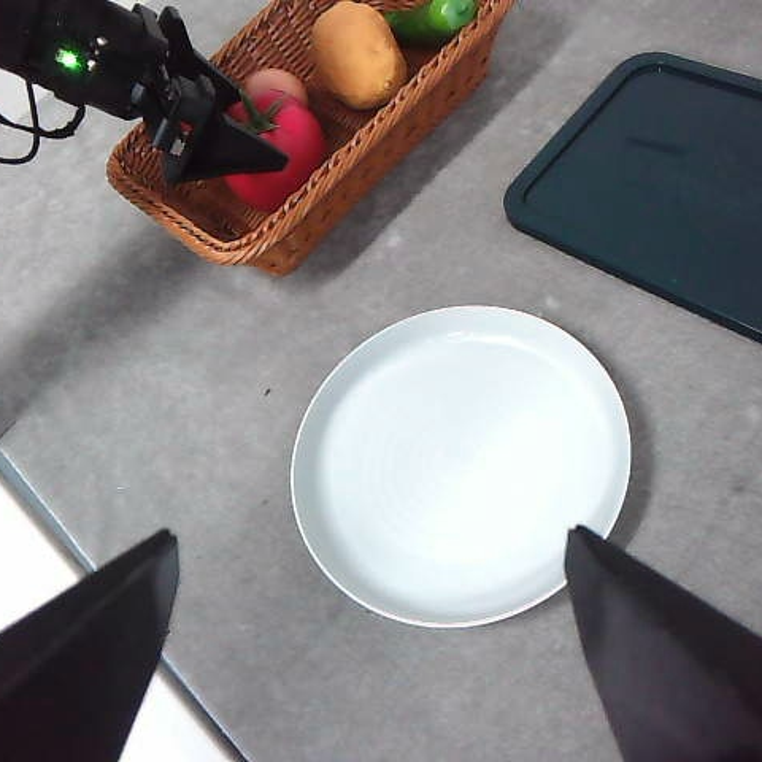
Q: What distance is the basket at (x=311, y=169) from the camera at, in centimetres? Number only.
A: 49.1
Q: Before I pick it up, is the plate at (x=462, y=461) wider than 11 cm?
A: yes
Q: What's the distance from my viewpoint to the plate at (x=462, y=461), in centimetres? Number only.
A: 39.5
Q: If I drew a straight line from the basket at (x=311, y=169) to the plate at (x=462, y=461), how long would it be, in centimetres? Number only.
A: 23.1
